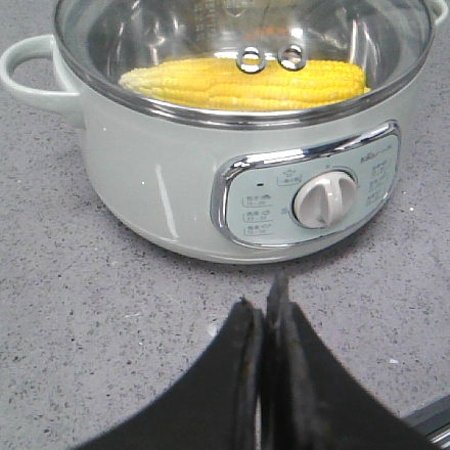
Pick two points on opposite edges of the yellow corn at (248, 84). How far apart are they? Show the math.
Real span ≈ 17.8 cm
Endpoints: (120, 81), (366, 87)
Span in the image = √((366 - 120)² + (87 - 81)²) = 246 px
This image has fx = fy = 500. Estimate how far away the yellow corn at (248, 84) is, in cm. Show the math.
Distance from the camera = focal length × real span / span in the image = 500 × 17.8 / 246 = 36.2 cm
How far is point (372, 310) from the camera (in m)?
0.337
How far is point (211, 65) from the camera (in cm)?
35.9
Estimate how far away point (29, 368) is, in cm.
30.3
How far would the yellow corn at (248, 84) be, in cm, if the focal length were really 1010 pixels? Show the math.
Distance from the camera = focal length × real span / span in the image = 1010 × 17.8 / 246 = 73.1 cm
